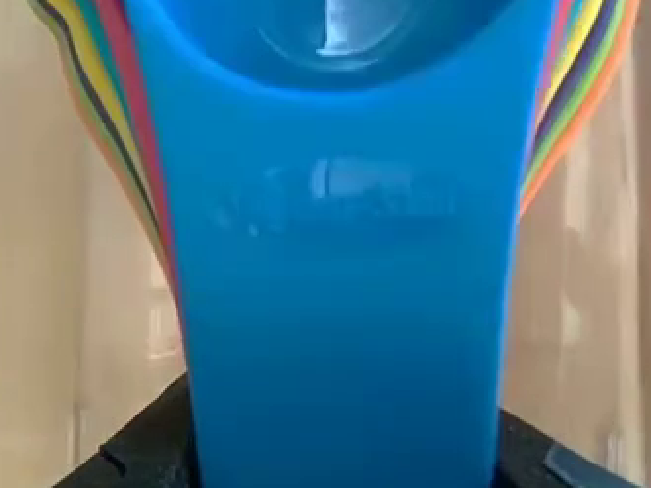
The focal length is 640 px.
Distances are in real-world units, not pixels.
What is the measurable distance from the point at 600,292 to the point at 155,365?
119mm

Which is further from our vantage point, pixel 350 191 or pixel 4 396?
pixel 4 396

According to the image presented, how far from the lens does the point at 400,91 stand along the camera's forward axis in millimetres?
66

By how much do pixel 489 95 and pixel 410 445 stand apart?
0.129ft

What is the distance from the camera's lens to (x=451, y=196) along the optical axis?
68 millimetres

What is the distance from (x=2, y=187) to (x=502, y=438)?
162 mm

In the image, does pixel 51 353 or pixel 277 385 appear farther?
pixel 51 353

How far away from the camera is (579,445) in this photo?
0.166 metres

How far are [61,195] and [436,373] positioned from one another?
144 mm

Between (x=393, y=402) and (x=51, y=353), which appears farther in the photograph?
(x=51, y=353)

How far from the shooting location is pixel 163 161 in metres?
0.067

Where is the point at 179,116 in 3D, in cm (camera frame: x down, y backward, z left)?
(-1.3, -6.7, 1.5)

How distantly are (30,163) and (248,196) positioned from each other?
0.141m

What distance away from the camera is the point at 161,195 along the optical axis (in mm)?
69

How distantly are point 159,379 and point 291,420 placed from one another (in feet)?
0.363

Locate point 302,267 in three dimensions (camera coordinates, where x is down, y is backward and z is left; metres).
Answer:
(0.003, -0.069, 0.003)

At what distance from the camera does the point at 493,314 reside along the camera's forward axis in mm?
70

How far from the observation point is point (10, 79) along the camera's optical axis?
0.608 feet

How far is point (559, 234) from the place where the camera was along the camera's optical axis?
171 mm

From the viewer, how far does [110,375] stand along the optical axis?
0.573 feet

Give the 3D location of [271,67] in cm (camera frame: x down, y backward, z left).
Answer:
(-2.0, -7.4, 0.6)
